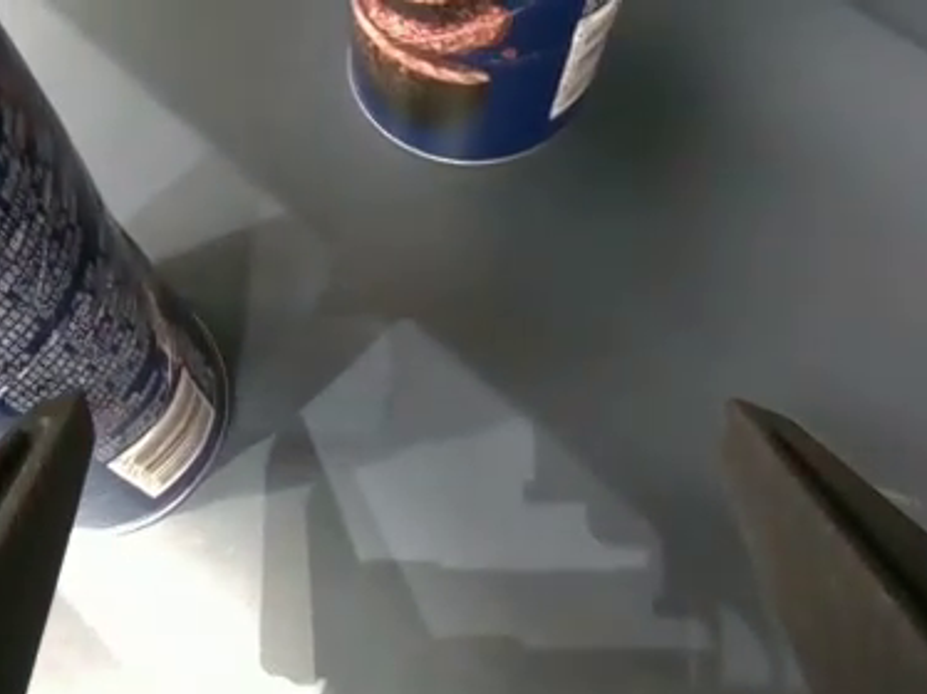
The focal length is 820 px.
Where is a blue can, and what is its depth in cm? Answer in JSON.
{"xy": [472, 70], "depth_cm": 19.3}
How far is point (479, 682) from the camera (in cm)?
19.3
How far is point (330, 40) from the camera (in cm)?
24.5
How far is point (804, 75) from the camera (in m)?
0.230
